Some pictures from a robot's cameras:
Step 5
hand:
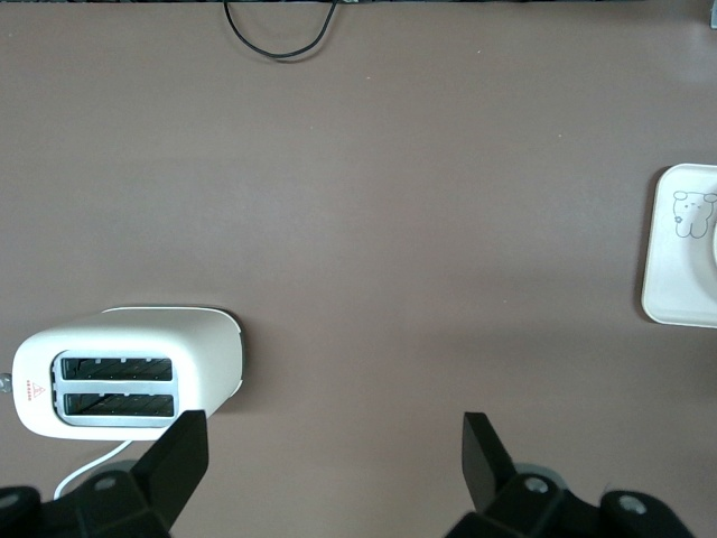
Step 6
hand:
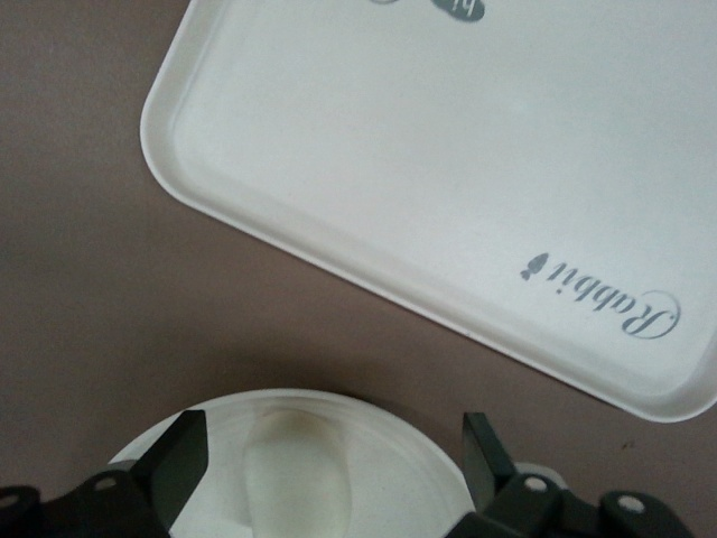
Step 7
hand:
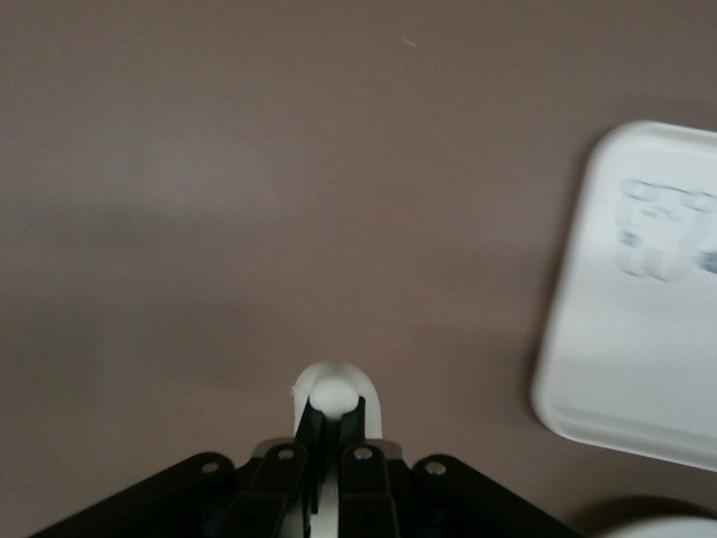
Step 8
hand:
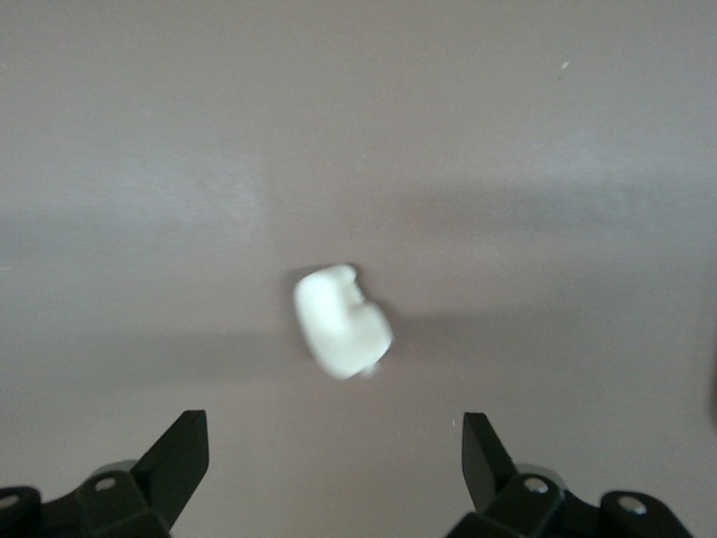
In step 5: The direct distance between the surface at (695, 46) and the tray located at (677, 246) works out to 271 mm.
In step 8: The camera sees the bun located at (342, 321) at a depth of 280 mm.
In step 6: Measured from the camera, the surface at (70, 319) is 201 mm away.
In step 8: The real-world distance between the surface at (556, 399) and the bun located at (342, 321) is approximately 157 mm.
